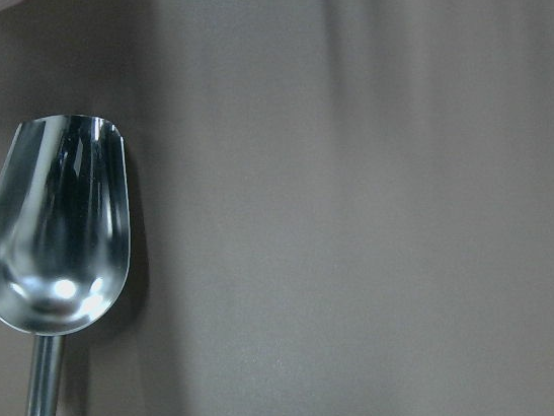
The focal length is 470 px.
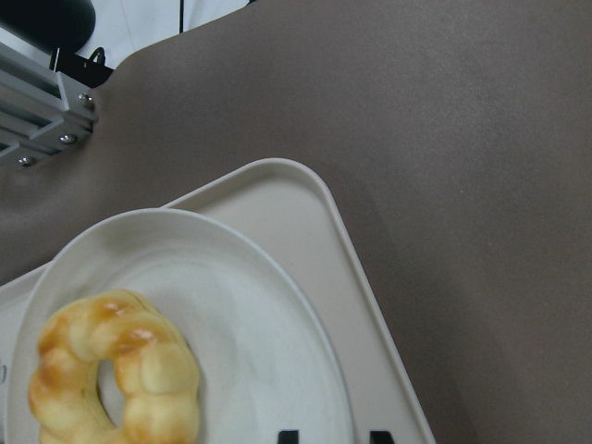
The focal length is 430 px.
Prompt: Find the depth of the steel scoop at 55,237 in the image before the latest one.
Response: Depth: 30.8 cm.

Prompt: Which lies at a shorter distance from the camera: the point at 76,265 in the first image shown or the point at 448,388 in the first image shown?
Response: The point at 76,265 in the first image shown sits closer.

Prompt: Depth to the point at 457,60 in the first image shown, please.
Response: The depth is 34.2 cm.

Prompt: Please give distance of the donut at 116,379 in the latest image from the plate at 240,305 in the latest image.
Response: I'd say 6.0 cm.

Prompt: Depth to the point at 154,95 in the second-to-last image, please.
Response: Close to 33.8 cm.

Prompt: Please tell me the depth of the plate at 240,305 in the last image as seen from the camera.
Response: Approximately 19.7 cm.

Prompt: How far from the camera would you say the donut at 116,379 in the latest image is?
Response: 18.2 cm.

